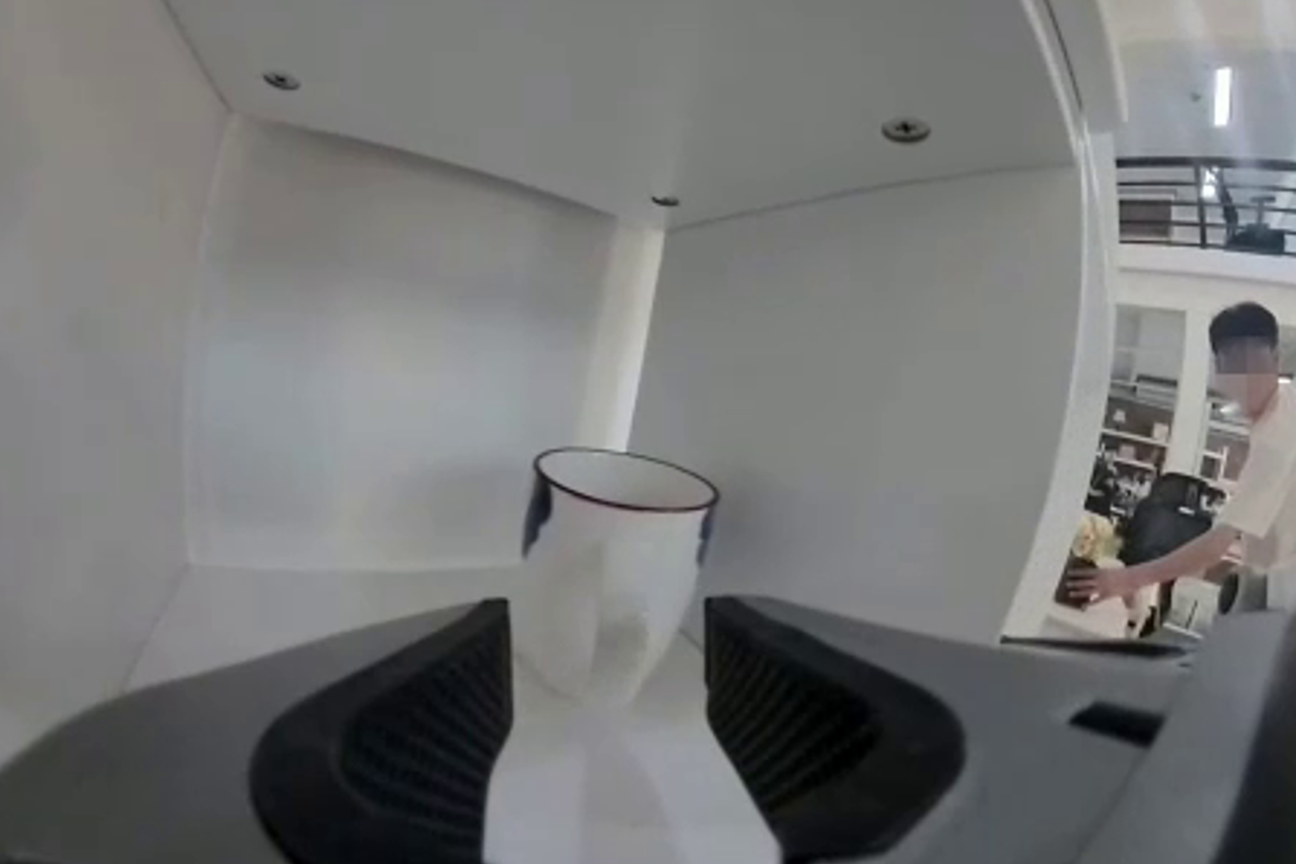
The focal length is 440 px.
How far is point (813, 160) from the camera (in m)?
0.143
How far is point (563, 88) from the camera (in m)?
0.128
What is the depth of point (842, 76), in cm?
9.3
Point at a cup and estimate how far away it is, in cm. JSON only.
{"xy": [619, 584], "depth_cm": 14.9}
